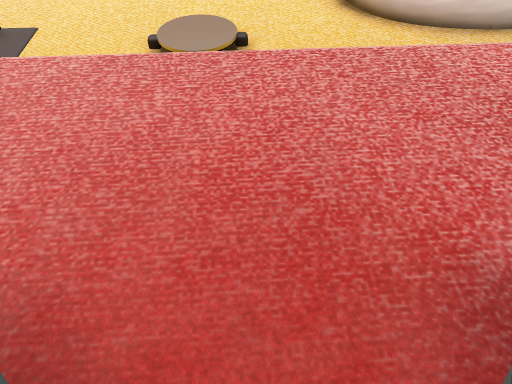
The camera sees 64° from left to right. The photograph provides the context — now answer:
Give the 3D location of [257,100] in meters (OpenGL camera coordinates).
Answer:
(0.001, 0.082, -0.364)

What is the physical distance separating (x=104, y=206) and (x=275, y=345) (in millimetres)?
149

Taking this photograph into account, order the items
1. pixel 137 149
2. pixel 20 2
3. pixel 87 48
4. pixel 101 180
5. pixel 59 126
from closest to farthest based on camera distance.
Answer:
pixel 101 180
pixel 137 149
pixel 59 126
pixel 87 48
pixel 20 2

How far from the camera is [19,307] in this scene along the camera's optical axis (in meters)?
0.226

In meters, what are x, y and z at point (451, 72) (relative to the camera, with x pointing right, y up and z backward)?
(0.190, 0.116, -0.395)

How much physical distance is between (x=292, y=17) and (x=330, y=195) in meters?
0.383

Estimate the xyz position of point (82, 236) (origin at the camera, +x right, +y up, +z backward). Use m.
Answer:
(-0.111, -0.028, -0.260)

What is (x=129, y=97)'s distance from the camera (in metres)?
0.369

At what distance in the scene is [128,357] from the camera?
0.206 m

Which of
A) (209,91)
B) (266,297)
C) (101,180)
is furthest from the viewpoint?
(209,91)

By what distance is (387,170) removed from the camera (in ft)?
0.985

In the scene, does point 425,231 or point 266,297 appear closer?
point 266,297

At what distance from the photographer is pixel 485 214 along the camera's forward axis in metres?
0.270

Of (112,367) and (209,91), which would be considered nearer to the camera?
(112,367)

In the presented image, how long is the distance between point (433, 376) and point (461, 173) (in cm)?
15.7

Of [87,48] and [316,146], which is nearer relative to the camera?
[316,146]

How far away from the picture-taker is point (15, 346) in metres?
0.211

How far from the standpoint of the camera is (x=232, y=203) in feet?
0.914

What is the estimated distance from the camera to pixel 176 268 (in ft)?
0.797

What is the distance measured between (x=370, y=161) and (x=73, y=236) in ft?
0.705

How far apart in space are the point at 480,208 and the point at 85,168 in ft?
0.925

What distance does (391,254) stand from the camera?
249mm

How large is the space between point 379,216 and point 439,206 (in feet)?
0.142
